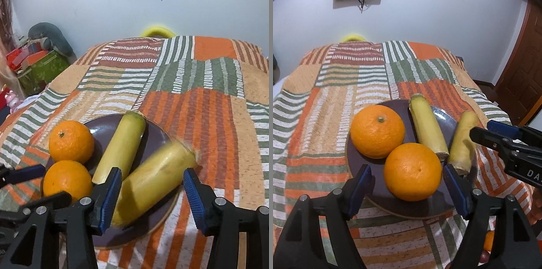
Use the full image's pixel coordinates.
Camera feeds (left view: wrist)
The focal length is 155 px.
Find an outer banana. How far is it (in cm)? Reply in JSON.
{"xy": [156, 176], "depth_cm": 13.7}
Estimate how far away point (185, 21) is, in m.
0.906
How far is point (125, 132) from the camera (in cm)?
19.0
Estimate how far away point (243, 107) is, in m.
0.243
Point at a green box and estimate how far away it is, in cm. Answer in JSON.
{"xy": [42, 71], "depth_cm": 109.5}
